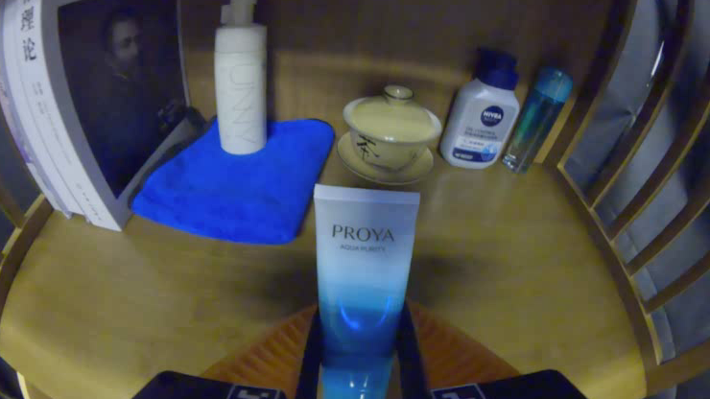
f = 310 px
Q: Give the depth of the spot at [279, 339] relative to the camera. Answer in centimetres.
A: ~11.0 centimeters
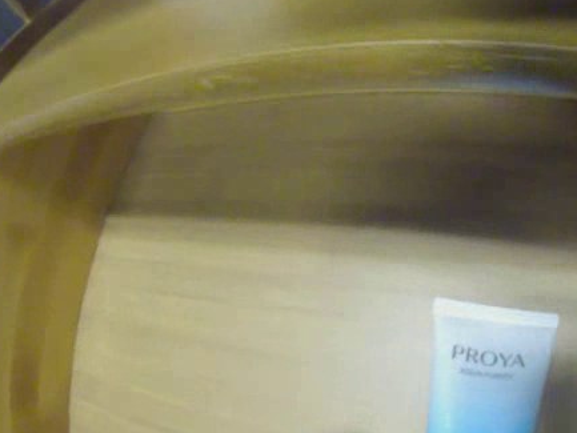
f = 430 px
Q: Give the depth of the spot at [227, 272] relative to the camera. Answer in centimetres.
A: ~20.9 centimeters
